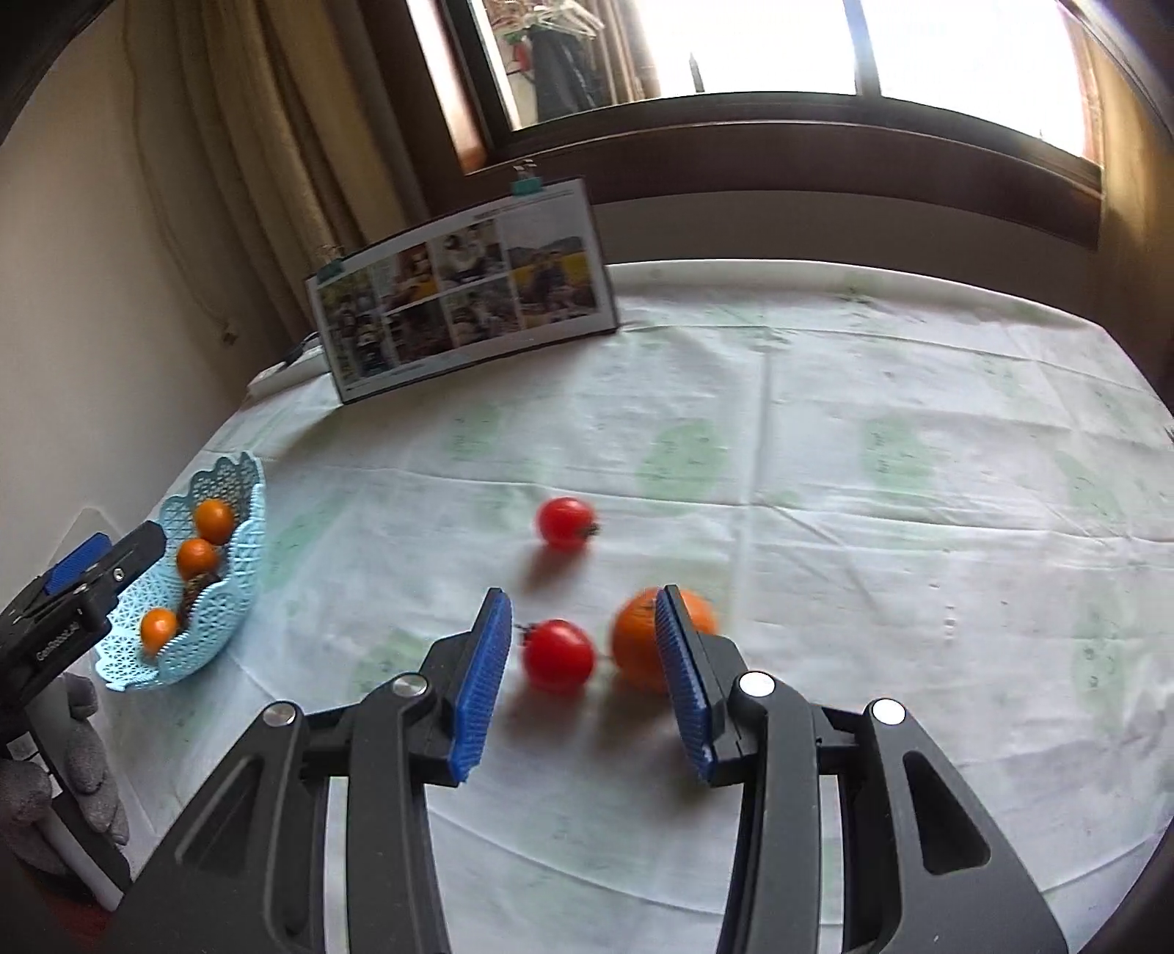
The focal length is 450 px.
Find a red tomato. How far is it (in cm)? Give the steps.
Position in the image: (556, 650)
Endpoints: (522, 656), (594, 656)
Apparent span = 594 - 522 = 72 px
Actual span: about 2.7 cm
Depth = focal length * actual span / apparent span = 450 * 2.7 / 72 = 16.9 cm
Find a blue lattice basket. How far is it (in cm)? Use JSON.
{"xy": [238, 481], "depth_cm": 29.2}
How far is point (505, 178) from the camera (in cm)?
66.2
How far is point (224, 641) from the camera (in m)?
0.202
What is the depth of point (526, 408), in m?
0.319
